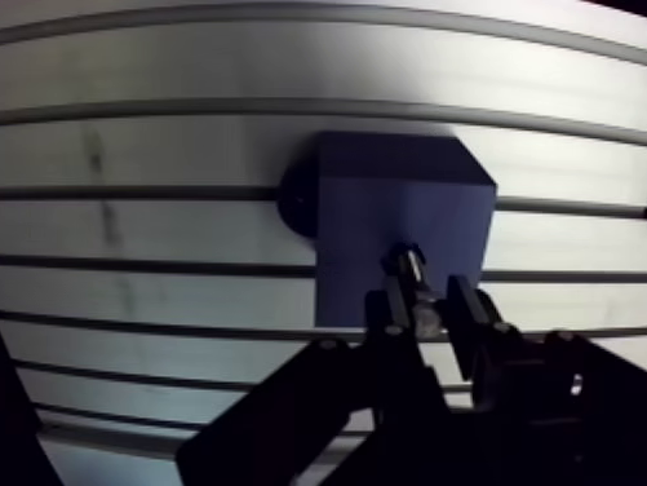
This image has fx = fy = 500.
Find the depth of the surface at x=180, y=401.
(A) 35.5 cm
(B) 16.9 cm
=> (A)
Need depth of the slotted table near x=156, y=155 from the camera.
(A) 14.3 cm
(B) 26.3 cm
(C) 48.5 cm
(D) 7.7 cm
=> (B)
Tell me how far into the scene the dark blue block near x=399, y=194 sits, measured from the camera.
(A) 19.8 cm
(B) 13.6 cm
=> (A)
